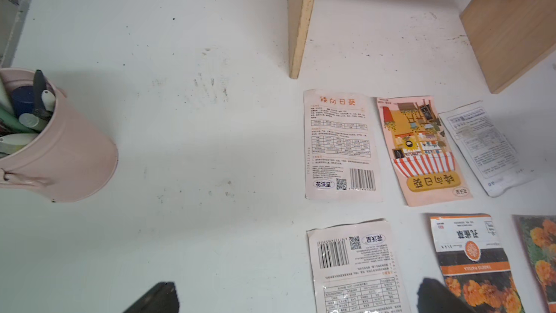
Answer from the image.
### How far in front of the end effector tip, along its axis, is the white barcode bag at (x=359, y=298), in centimetres? Use a full sentence.
The forward distance from the fingertips along the gripper's axis to the white barcode bag is 13.4cm.

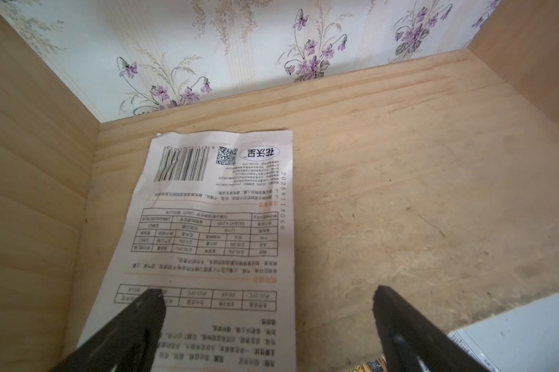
### How far in front of the end effector tip, along its axis, is the flat seed bag at (x=217, y=218), in centimetres? Use a full sentence.
The forward distance from the fingertips along the gripper's axis to the flat seed bag at (x=217, y=218) is 5.3cm.

